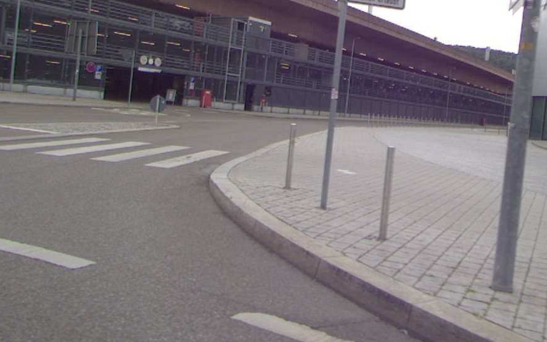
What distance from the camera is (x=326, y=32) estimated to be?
70.0m

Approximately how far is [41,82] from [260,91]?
19.9 metres

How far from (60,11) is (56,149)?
29.2 meters

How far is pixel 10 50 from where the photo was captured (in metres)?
37.7

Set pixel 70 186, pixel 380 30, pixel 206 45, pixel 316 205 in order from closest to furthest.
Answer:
pixel 316 205 → pixel 70 186 → pixel 206 45 → pixel 380 30

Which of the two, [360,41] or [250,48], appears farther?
[360,41]

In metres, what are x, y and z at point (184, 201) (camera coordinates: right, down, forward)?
(-1.12, 0.37, 8.42)

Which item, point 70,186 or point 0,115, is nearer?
point 70,186

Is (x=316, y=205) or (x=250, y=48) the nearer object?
(x=316, y=205)

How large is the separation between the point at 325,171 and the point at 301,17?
55.4 metres

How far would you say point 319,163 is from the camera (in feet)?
46.7

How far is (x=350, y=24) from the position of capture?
224 feet

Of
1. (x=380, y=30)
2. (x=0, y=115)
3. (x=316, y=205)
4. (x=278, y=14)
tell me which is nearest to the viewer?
(x=316, y=205)

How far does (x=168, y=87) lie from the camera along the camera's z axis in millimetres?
58971

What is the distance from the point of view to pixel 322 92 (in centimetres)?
6171

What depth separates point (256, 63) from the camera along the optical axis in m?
53.7

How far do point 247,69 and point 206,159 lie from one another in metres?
40.4

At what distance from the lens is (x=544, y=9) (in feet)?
14.3

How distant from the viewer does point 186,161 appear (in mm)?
12783

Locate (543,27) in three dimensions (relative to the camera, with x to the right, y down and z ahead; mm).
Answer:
(2159, -1098, 4589)

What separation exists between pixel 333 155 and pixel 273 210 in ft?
29.6

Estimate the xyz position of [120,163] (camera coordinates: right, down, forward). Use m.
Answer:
(-2.64, -0.15, 11.53)

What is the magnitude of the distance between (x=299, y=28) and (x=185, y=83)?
72.1 ft
